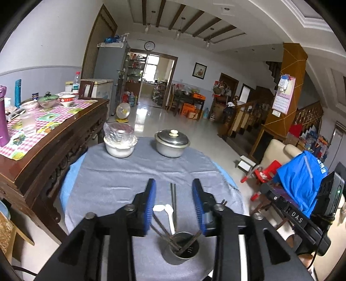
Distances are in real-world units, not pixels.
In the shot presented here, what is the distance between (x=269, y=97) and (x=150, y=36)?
4.982 m

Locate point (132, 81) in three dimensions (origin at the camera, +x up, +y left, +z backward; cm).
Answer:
(232.7, 140.7, -407.2)

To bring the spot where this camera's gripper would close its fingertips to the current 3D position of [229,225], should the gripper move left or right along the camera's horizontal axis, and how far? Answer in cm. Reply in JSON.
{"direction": "right", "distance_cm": 3.0}

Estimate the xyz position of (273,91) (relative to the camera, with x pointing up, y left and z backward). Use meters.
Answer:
(2.229, -3.913, -3.715)

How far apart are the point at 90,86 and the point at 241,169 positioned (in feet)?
8.306

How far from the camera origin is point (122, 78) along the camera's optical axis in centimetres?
302.2

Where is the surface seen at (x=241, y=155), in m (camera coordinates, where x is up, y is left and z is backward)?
(-0.141, -1.474, -2.577)

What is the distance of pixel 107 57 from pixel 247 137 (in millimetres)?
3775

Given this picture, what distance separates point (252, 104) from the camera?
116.88 inches

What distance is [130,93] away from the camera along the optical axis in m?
3.975

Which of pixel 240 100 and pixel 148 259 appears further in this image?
pixel 240 100

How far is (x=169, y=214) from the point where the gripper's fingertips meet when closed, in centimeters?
36.9

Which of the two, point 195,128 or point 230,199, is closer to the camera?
point 230,199

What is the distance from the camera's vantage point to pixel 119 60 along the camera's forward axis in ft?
7.354

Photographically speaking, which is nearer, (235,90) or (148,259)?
(148,259)

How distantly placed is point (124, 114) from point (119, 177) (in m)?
2.360

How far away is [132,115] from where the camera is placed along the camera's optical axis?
323.7cm

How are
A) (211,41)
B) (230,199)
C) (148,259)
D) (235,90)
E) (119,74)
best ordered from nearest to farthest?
(148,259)
(230,199)
(119,74)
(211,41)
(235,90)

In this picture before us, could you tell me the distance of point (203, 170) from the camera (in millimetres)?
754

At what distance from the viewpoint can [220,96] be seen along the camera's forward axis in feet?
15.716

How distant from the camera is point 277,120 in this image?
1700 millimetres

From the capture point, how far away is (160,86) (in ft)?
15.111

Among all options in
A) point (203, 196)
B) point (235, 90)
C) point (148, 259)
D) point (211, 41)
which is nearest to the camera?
point (203, 196)

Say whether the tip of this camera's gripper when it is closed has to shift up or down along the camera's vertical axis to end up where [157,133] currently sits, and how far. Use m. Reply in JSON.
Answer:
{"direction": "up", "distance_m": 0.121}

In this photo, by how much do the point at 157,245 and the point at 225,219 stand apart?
1.213 feet

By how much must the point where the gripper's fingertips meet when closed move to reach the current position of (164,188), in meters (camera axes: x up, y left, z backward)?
(-0.138, 0.035, -0.425)

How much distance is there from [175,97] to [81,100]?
3.940 metres
